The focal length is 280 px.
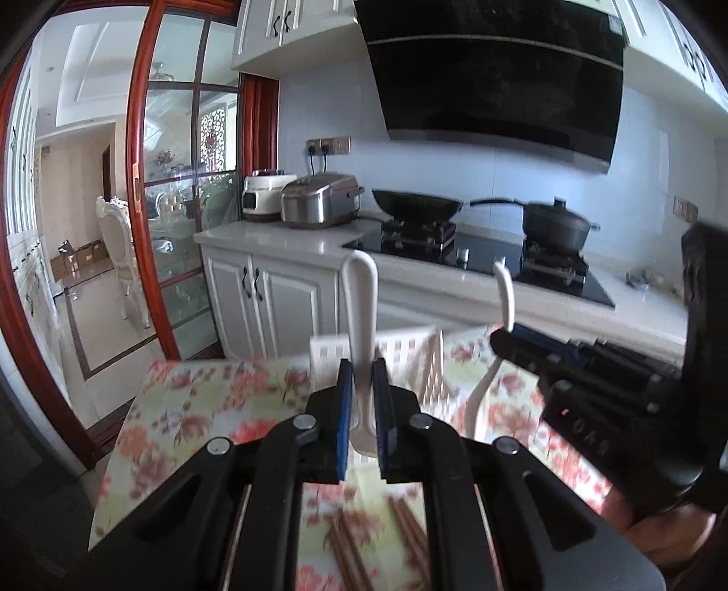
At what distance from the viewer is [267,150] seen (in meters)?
1.384

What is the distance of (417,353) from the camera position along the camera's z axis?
328mm

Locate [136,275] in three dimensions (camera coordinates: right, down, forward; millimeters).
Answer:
(-1782, -188, 1679)

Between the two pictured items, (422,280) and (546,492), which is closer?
(546,492)

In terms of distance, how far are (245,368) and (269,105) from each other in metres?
1.511

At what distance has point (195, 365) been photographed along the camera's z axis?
17.85 inches

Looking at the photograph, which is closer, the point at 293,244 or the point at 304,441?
the point at 304,441

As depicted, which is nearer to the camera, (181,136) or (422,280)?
(422,280)

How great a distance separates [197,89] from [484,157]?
4.645 ft

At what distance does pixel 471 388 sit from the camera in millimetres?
431

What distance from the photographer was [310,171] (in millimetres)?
1368

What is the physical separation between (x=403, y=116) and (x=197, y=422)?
1.139m

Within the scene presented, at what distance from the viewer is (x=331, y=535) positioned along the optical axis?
21.6 cm

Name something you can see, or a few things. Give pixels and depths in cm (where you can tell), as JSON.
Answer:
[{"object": "pot", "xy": [558, 225], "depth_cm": 62.5}, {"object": "white slotted basket", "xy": [410, 355], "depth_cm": 32.9}, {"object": "sliding glass door", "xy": [182, 182]}, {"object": "wok", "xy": [417, 205], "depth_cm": 78.5}, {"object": "white spoon", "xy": [361, 300]}]

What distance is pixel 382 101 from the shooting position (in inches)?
34.90

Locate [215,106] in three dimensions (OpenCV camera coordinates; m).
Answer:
(-0.788, -1.032, 1.089)

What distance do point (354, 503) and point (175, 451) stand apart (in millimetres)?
252

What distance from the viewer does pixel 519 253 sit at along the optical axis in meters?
0.844
